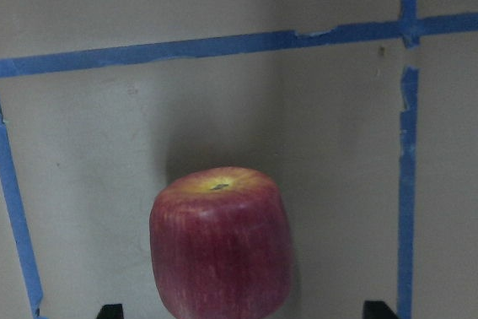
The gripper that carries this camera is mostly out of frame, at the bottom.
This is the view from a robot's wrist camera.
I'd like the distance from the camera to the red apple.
About 171 millimeters
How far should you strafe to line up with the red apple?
Left by 7 millimeters
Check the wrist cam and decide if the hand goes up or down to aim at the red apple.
Up
